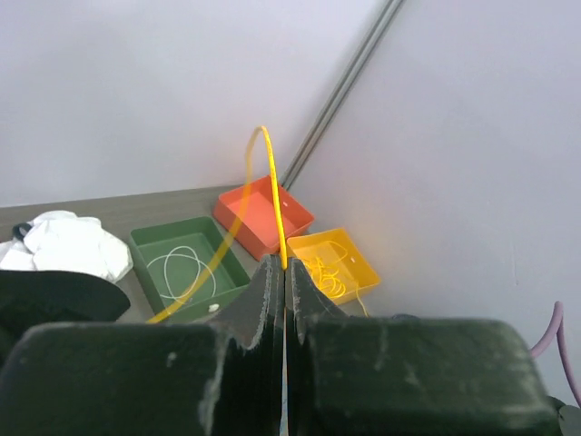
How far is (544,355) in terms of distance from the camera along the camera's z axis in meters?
0.669

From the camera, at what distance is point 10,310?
1.544 feet

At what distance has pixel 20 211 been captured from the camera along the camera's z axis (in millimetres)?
667

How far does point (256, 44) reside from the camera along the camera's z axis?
0.689 m

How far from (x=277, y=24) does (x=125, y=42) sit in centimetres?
28.1

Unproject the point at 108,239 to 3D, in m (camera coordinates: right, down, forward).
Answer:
(-0.342, 0.036, 0.662)

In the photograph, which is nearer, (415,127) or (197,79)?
(197,79)

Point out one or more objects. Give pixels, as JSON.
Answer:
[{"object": "yellow cable", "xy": [272, 191]}]

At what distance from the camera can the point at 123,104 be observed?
632mm

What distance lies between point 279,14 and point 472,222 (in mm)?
565

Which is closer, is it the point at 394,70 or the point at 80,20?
the point at 80,20

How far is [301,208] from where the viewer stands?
3.159ft

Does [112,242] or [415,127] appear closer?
[112,242]

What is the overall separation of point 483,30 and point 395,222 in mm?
431

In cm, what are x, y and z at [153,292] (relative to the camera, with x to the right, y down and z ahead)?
(-24.6, 13.0, 63.5)

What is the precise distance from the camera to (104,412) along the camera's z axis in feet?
0.095

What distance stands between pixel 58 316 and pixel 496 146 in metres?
0.811

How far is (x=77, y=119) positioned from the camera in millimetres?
608
